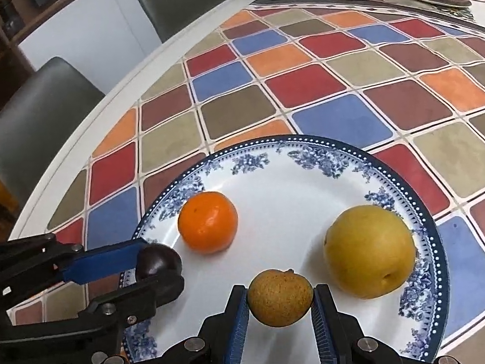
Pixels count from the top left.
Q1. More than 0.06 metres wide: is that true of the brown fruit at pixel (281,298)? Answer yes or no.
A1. No.

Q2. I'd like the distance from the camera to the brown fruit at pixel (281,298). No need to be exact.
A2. 0.11 metres.

